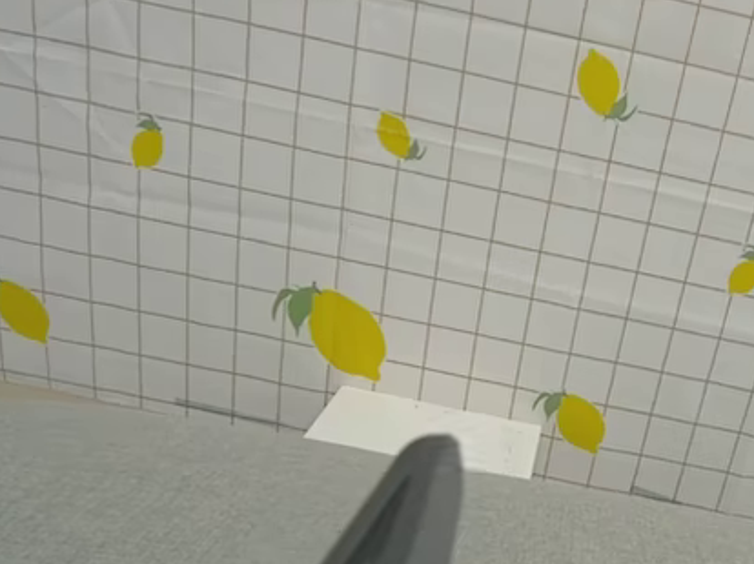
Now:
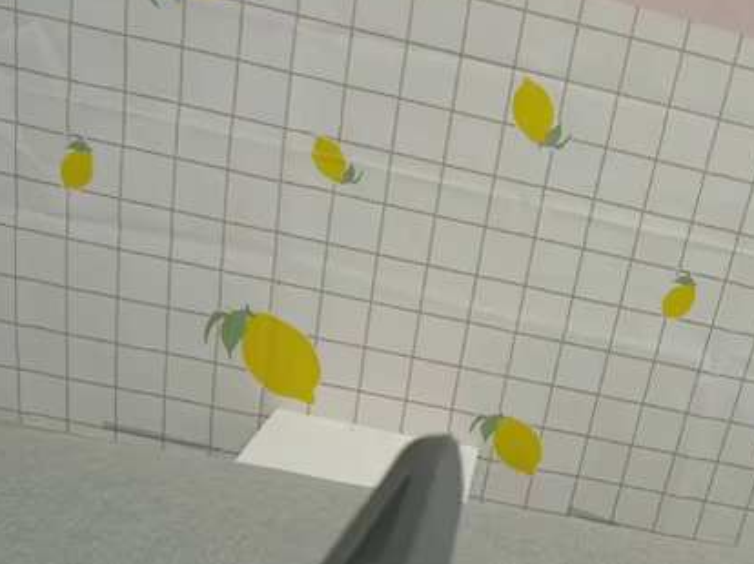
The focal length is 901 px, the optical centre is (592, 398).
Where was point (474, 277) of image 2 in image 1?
[538, 253]
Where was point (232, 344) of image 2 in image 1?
[299, 322]
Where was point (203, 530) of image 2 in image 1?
[279, 508]
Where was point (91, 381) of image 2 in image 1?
[162, 358]
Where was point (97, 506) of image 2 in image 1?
[175, 483]
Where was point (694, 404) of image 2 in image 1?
out of view
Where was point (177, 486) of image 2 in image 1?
[253, 463]
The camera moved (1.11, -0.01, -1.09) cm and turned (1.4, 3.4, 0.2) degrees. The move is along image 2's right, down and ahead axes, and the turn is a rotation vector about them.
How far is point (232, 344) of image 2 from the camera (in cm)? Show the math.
Same point in image 1: (299, 322)
Lens distortion: small
With the camera's turn undone = (299, 322) rotated by (-1.4, -3.4, -0.2) degrees = (239, 344)
Disparity in x = 239 − 232 = 7 px, too small to triangulate
Depth ≈ 88.5 cm
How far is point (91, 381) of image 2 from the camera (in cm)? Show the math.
Same point in image 1: (162, 358)
Lens distortion: small
With the camera's turn undone = (162, 358) rotated by (-1.4, -3.4, -0.2) degrees = (95, 381)
Disparity in x = 95 − 91 = 4 px, too small to triangulate
Depth ≈ 89.6 cm
